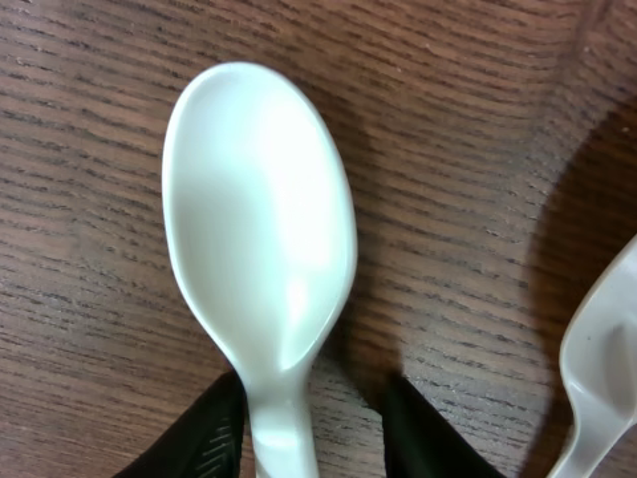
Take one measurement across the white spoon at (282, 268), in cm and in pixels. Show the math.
Real size: about 3.3 cm
Opposite edges: (178, 281), (356, 259)
Size in pixels = sqrt((356 - 178)^2 + (281 - 259)^2) = 179 px
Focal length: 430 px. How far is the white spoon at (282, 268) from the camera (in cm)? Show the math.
Depth = focal length * real size / size in pixels = 430 * 3.3 / 179 = 7.9 cm
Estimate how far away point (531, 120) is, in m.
0.076
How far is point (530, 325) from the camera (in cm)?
9.0
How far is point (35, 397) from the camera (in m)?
0.096
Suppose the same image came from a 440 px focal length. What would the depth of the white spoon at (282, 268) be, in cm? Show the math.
Depth = focal length * real size / size in pixels = 440 * 3.3 / 179 = 8.1 cm
